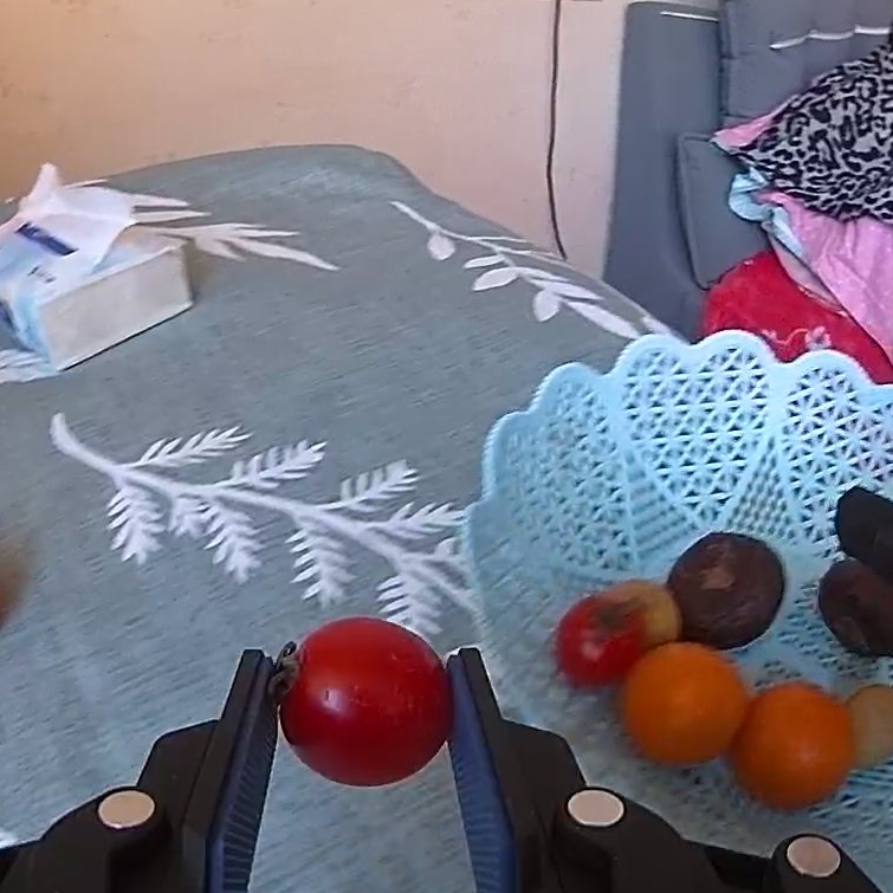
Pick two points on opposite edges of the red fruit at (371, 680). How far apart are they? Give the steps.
Actual size: about 2.7 cm
Opposite edges: (351, 784), (383, 620)
Size in pixels = sqrt((383 - 351)^2 + (784 - 620)^2) = 167 px
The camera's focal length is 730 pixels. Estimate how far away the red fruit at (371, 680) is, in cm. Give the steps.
Depth = focal length * actual size / size in pixels = 730 * 2.7 / 167 = 11.8 cm
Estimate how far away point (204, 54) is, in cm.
99.9
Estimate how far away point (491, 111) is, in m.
1.27
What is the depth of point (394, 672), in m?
0.11
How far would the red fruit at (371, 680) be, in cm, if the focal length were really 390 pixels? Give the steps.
Depth = focal length * actual size / size in pixels = 390 * 2.7 / 167 = 6.3 cm
